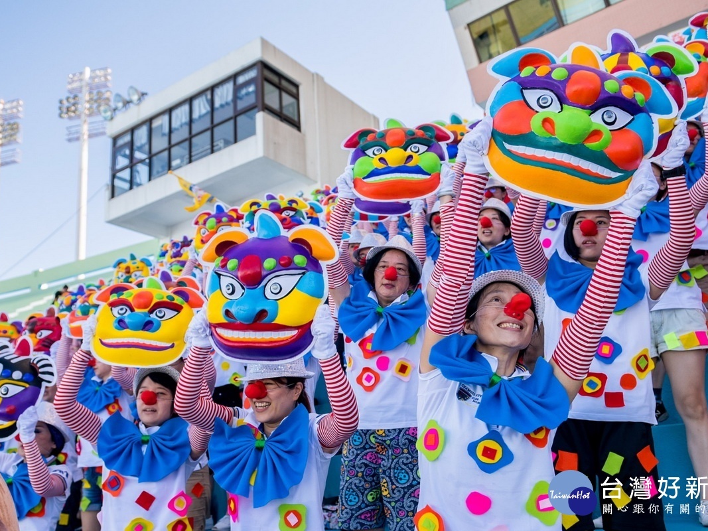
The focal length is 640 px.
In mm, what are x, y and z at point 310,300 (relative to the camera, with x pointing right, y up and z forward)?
(-174, -141, 2601)

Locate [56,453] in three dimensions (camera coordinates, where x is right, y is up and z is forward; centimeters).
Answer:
(-197, -124, 424)

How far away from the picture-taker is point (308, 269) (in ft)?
8.74

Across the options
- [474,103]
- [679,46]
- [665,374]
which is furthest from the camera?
[474,103]

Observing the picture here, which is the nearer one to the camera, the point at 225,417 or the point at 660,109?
the point at 660,109

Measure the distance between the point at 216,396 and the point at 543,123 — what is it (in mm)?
3177

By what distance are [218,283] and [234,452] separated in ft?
2.27

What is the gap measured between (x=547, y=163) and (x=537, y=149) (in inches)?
2.2

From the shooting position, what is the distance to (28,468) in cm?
361

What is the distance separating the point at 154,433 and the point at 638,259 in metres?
2.36

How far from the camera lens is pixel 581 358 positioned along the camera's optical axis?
6.56 feet

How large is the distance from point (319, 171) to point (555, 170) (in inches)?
501

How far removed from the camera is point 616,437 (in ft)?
8.12

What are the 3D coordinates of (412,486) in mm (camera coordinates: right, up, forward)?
(250, -949, 2761)

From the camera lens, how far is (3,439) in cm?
371

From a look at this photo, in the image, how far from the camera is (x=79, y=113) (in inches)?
952

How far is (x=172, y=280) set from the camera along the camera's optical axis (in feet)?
17.4

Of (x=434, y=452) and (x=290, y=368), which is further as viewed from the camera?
(x=290, y=368)

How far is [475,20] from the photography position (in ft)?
41.8

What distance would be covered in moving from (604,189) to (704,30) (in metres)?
2.74

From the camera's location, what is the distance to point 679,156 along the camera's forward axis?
236cm

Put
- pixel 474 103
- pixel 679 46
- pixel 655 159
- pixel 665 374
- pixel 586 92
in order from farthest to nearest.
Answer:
pixel 474 103 → pixel 665 374 → pixel 679 46 → pixel 655 159 → pixel 586 92
